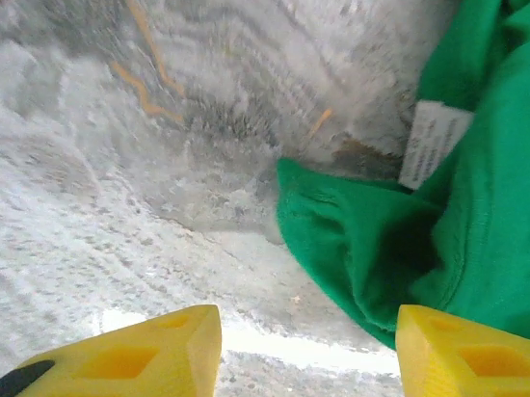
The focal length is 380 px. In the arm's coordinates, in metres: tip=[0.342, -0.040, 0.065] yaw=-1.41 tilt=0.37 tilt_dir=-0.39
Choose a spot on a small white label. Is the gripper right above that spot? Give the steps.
Small white label: pixel (432, 144)
Spot straight below the gripper: (281, 259)
Gap right in the picture ≈ 0.055 m
Gap up in the picture ≈ 0.043 m
Picture right, in the arm's axes = (cos(yaw), sin(yaw)) = (cos(-1.41), sin(-1.41)) = (0.160, -0.987)
Picture up, in the arm's axes = (-sin(yaw), cos(yaw)) = (0.987, 0.160)
Move = gap right × picture right + gap up × picture up = 0.055 × (0.160, -0.987) + 0.043 × (0.987, 0.160) = (0.051, -0.047) m
New position = tip + move = (0.342, -0.040) + (0.051, -0.047) = (0.393, -0.087) m
Length of the move = √(0.051² + (-0.047)²) = 0.069 m
Lined up (within 0.02 m)? 0.069 ≥ 0.02, so no
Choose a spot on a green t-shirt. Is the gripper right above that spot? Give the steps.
Green t-shirt: pixel (511, 194)
Spot straight below the gripper: (281, 259)
Gap right in the picture ≈ 0.075 m
Gap up in the picture ≈ 0.026 m
Picture right, in the arm's axes = (cos(yaw), sin(yaw)) = (cos(-1.41), sin(-1.41)) = (0.160, -0.987)
Picture up, in the arm's axes = (-sin(yaw), cos(yaw)) = (0.987, 0.160)
Move = gap right × picture right + gap up × picture up = 0.075 × (0.160, -0.987) + 0.026 × (0.987, 0.160) = (0.038, -0.070) m
New position = tip + move = (0.342, -0.040) + (0.038, -0.070) = (0.380, -0.110) m
Length of the move = √(0.038² + (-0.070)²) = 0.080 m
Lined up (within 0.02 m)? 0.080 ≥ 0.02, so no
